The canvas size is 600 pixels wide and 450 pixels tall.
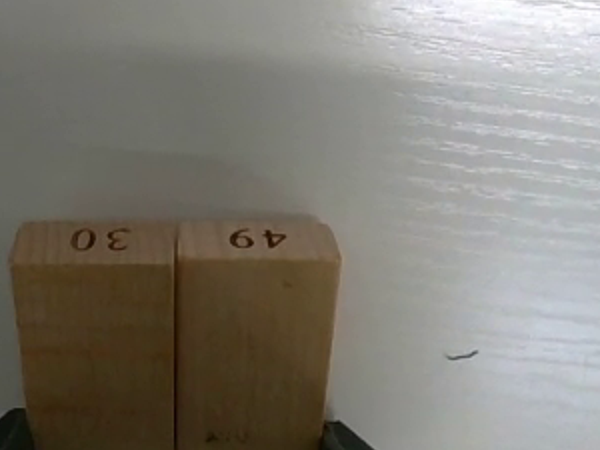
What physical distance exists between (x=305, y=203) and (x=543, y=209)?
0.04 m

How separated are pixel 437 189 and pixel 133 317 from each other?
5.2cm

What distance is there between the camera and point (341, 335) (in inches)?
5.51

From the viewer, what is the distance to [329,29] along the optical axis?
12.1 centimetres

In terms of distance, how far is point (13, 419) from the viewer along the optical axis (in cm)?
12.8

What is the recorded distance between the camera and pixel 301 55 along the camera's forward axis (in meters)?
0.12

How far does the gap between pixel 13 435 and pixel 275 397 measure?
4.3cm

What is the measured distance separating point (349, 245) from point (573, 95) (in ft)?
0.13

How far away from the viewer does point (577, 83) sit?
127 mm

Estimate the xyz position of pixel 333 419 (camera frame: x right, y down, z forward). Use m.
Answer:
(0.006, 0.036, 0.146)

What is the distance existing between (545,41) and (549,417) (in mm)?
67

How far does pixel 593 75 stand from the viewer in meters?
0.13

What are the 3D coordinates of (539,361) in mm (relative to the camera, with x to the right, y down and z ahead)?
(42, 24, 144)

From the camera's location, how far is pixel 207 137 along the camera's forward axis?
12.6cm

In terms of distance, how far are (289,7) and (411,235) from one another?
0.135 feet

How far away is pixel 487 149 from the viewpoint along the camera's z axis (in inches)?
5.09

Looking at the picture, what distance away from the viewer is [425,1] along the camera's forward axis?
12.1cm

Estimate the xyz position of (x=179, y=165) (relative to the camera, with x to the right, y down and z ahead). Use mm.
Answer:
(-20, -10, 127)
